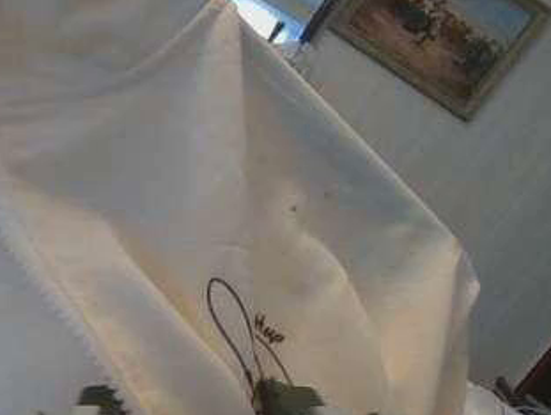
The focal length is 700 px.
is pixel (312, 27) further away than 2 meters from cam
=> Yes
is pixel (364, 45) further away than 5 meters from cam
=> No
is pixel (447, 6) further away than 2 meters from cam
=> Yes
